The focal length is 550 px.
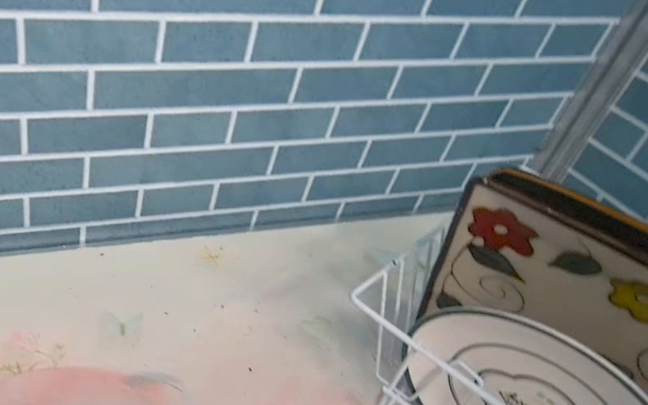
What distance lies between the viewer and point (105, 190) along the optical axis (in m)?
0.565

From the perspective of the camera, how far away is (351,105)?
2.247 feet

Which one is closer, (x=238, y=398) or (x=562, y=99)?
(x=238, y=398)

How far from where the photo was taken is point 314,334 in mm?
560

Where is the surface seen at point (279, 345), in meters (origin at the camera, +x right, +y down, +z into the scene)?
(-0.042, 0.128, 0.530)

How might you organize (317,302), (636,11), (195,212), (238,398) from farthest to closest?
(636,11) > (195,212) > (317,302) > (238,398)

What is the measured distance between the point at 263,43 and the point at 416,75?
20.1 cm

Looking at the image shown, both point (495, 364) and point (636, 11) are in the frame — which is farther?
point (636, 11)

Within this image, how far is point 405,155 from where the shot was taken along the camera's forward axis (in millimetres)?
779

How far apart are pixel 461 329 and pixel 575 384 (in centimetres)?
6.9

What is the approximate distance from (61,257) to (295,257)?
0.863 feet

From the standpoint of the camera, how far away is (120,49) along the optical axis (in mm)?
500

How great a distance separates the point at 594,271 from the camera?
1.318 feet

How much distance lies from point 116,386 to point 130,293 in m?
0.111

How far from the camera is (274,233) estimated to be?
26.48 inches

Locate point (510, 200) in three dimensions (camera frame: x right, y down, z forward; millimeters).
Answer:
(106, 4, 406)

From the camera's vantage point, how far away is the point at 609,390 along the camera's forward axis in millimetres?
381

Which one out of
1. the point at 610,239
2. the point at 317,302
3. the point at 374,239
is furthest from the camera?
the point at 374,239

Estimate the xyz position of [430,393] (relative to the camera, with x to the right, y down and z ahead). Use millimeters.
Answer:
(83, 150, 490)

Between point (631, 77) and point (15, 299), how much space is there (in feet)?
2.478

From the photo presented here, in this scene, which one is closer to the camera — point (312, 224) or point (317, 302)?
point (317, 302)

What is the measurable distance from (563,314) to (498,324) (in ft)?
0.177

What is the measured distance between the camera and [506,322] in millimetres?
400
